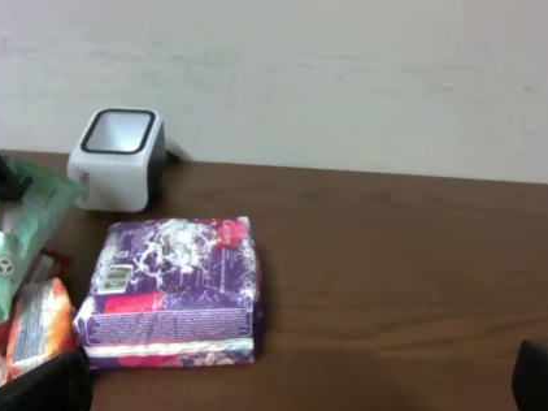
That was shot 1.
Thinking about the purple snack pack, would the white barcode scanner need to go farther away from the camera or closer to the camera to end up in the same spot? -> Closer
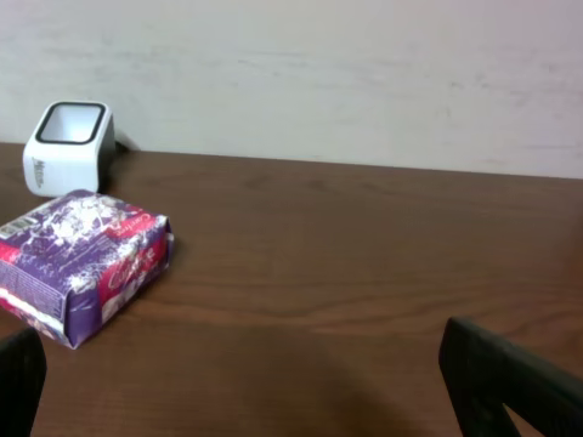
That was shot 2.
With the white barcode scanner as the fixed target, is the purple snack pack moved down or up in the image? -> Up
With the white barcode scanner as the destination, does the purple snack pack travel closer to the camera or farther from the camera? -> Farther
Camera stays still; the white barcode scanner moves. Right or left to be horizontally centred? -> Right
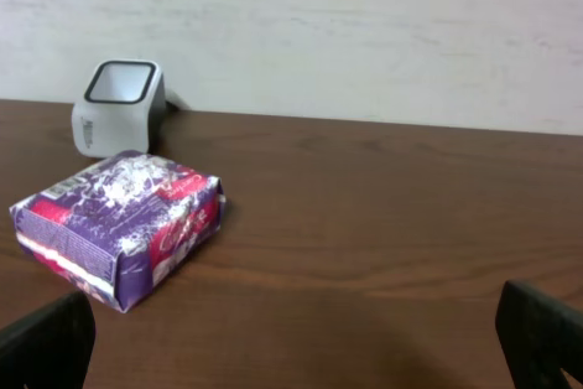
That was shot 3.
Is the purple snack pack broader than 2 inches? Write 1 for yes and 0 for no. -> 1
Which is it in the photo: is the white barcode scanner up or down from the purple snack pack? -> Up
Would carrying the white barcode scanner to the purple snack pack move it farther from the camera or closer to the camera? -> Closer
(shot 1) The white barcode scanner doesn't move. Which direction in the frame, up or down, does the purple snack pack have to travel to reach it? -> Up
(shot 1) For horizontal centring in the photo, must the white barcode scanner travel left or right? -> Right
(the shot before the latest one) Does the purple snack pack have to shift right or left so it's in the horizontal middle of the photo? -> Right
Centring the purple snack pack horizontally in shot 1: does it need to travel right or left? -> Right
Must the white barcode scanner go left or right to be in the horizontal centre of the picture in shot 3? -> Right
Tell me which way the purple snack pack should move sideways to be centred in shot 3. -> Right
